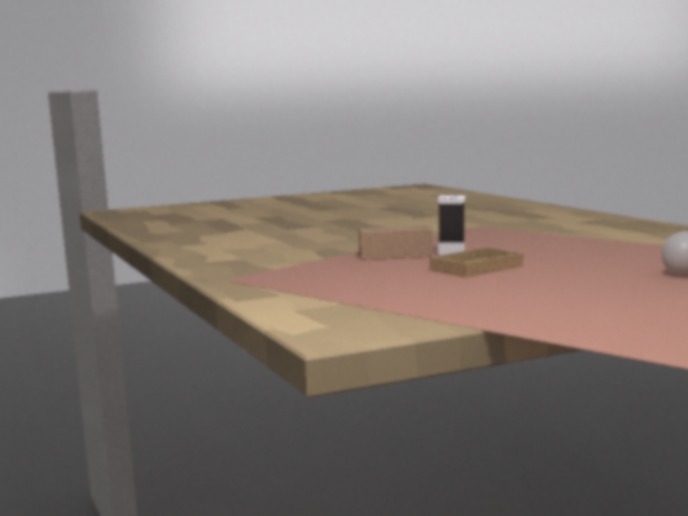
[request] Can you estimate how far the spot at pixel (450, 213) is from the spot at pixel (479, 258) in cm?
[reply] 6
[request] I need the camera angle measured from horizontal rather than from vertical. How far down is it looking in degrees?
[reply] 10
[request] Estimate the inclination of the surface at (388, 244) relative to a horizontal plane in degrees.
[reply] 90
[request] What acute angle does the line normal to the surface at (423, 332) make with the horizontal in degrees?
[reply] 88
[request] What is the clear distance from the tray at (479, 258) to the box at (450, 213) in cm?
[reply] 2
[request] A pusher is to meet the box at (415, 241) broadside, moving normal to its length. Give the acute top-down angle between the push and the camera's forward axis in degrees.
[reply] 4
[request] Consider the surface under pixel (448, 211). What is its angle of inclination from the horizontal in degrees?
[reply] 90
